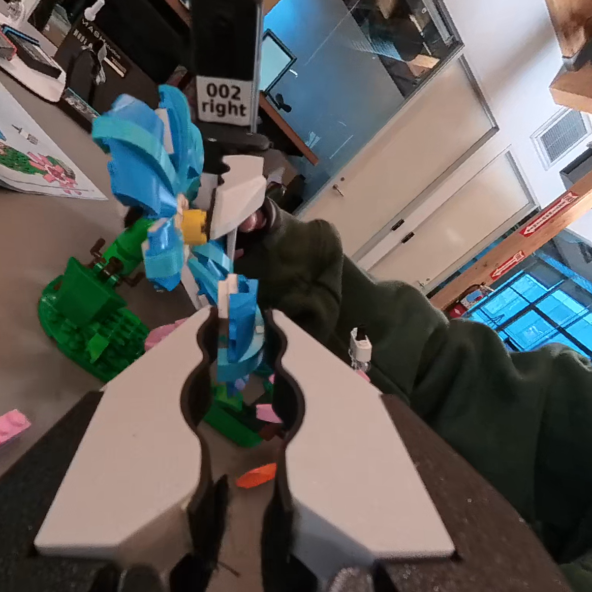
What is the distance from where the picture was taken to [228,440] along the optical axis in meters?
0.230

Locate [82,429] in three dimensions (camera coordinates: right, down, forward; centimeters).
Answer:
(-4.4, 2.8, 7.6)

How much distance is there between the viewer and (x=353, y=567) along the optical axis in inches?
2.31

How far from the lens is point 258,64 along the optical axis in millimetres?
291

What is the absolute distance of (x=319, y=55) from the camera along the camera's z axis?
3915mm

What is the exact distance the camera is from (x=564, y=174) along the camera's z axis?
5274 mm

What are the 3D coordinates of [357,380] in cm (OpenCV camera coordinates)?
(1.4, 2.2, 10.0)

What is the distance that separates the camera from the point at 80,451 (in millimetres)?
71

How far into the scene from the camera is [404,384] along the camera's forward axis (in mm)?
371

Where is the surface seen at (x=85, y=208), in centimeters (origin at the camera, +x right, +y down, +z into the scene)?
(-16.0, -6.3, 30.3)

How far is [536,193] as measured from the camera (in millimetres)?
5333

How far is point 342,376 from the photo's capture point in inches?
3.99
